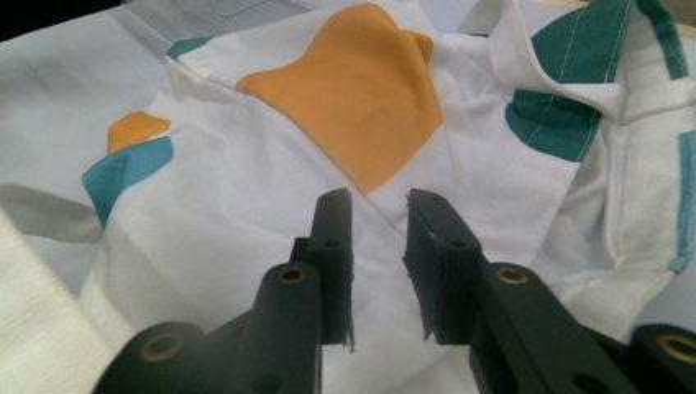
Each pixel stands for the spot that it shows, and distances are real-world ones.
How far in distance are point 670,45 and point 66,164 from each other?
39.8cm

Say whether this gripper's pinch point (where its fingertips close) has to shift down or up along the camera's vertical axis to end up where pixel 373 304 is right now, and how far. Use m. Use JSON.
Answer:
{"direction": "down", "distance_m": 0.036}

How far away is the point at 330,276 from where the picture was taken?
7.6 cm

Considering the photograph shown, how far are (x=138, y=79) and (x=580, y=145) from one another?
366mm

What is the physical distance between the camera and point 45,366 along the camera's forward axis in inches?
3.55

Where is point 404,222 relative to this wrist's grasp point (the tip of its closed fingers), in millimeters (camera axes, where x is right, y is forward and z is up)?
(17, 48, -5)

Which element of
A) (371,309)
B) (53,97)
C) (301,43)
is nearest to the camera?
(371,309)

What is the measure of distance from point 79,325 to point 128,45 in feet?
1.31

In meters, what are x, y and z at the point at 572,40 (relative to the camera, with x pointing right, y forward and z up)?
(0.120, 0.190, 0.084)

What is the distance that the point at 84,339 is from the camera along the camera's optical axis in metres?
0.09

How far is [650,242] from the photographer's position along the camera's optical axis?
0.13 m

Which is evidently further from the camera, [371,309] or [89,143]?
[89,143]

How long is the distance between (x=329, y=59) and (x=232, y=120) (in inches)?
2.87

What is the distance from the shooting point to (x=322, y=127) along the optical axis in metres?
0.18

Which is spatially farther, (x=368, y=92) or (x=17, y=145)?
(x=17, y=145)

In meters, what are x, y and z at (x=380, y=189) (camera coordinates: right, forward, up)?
(0.015, 0.170, 0.003)

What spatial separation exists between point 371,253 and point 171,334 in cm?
9.8

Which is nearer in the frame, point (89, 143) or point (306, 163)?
point (306, 163)

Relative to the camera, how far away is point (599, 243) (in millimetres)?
161

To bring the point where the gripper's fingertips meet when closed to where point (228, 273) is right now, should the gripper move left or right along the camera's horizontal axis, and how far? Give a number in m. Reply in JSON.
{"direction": "left", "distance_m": 0.054}

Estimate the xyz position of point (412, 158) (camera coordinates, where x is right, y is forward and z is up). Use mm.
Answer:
(32, 173, 18)

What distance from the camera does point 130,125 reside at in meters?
0.23

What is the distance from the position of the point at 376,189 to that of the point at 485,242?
0.176ft

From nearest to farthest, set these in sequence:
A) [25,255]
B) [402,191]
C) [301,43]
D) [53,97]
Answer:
[25,255] → [402,191] → [301,43] → [53,97]

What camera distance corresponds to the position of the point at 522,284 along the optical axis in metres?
0.07

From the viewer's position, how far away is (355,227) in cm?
16.0

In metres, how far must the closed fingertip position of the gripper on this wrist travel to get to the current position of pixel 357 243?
0.04
